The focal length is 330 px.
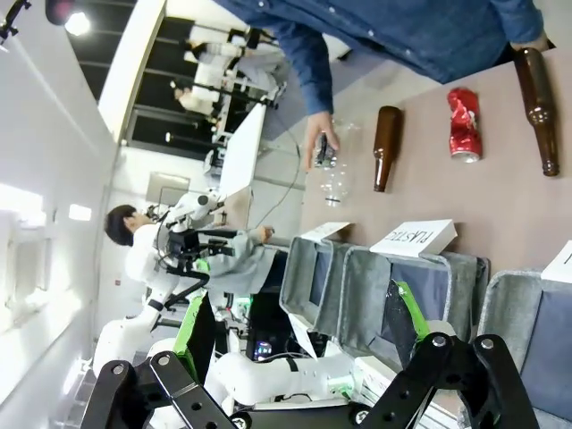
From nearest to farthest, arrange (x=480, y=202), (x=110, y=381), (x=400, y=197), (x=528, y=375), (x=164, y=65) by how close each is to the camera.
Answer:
1. (x=110, y=381)
2. (x=528, y=375)
3. (x=480, y=202)
4. (x=400, y=197)
5. (x=164, y=65)

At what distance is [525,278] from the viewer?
30.3 cm

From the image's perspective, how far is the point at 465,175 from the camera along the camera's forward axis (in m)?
0.465

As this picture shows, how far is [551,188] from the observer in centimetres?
31.3

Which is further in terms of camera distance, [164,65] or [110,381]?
[164,65]

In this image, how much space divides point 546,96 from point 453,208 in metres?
0.242

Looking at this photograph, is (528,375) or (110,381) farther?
(528,375)

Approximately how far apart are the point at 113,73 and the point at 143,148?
122.6 centimetres

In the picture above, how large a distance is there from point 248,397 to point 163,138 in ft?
13.129

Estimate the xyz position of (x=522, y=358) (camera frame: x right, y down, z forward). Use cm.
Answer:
(31.4, 17.5, 31.1)

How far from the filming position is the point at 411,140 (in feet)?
1.979

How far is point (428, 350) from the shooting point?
90 mm

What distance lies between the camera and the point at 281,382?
744 millimetres

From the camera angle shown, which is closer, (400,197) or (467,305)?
(467,305)

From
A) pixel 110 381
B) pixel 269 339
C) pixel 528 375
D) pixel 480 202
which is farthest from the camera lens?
pixel 269 339

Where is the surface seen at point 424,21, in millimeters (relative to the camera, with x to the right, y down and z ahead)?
(220, -307, 394)

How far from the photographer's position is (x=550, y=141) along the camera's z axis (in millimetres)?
296

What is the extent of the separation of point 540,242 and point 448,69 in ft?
1.139

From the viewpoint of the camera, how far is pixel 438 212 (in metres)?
0.521

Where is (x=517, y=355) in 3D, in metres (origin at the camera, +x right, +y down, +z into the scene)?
(0.307, 0.171, 0.316)

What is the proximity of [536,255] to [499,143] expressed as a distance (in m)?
0.179

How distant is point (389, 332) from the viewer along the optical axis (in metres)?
0.569
